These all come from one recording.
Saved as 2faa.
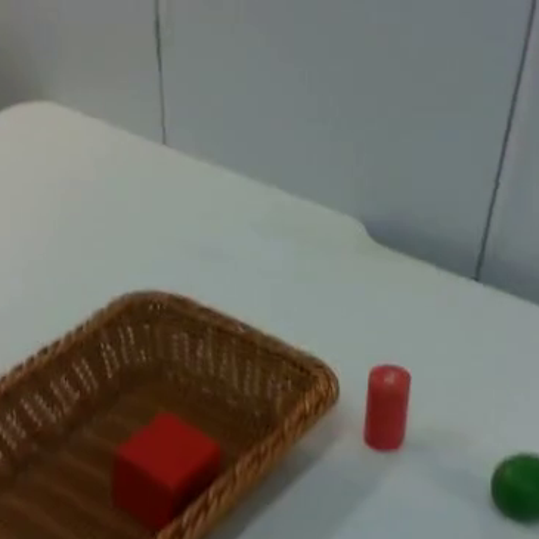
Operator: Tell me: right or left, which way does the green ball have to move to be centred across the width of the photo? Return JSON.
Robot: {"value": "left"}
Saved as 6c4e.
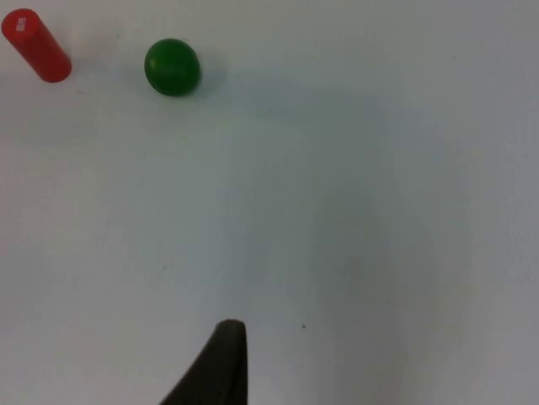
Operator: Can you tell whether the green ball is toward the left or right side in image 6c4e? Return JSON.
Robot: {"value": "left"}
